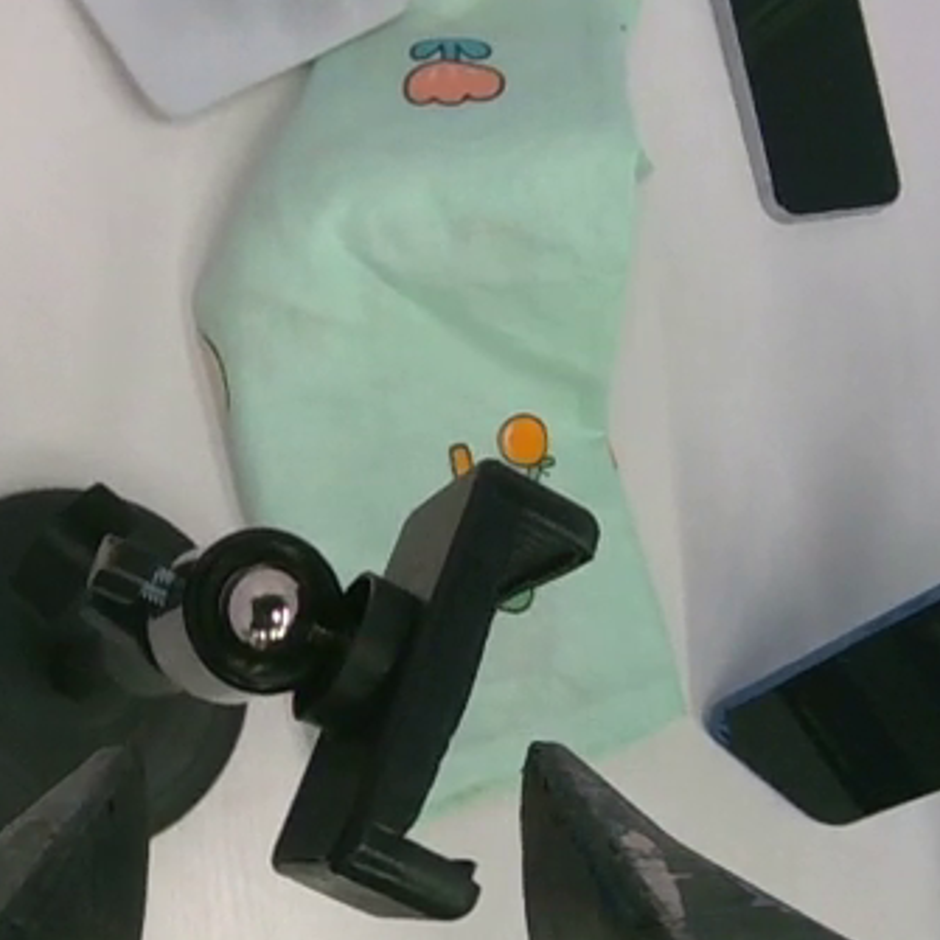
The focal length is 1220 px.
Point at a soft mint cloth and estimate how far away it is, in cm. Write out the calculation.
Position in the image: (422, 262)
Opposite edges: (225, 392), (611, 365)
Span in pixels = √((611 − 225)² + (392 − 365)²) = 387 px
Physical span ≈ 13.5 cm
Distance = focal length × physical span / span in pixels = 1220 × 13.5 / 387 = 42.6 cm
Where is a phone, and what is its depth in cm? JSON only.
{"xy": [893, 716], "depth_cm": 41.5}
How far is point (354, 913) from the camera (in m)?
0.403
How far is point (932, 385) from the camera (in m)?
0.519
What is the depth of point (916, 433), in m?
0.513
